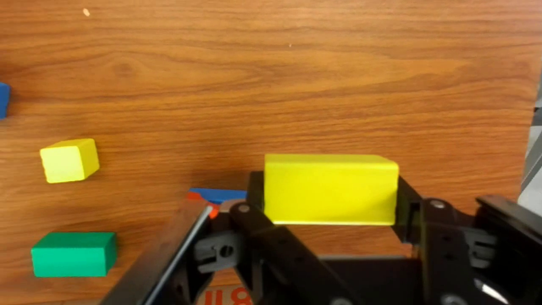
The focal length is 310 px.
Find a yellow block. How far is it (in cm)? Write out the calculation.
Location: (331, 189)
Edge pixels: (264, 188), (398, 190)
Apparent size = sqrt((398 - 264)^2 + (190 - 188)^2) = 134 px
Real size ≈ 6.1 cm
Depth = focal length * real size / apparent size = 310 * 6.1 / 134 = 14.1 cm
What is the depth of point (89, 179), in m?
0.28
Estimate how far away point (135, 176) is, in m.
0.28
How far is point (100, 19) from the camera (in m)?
0.25
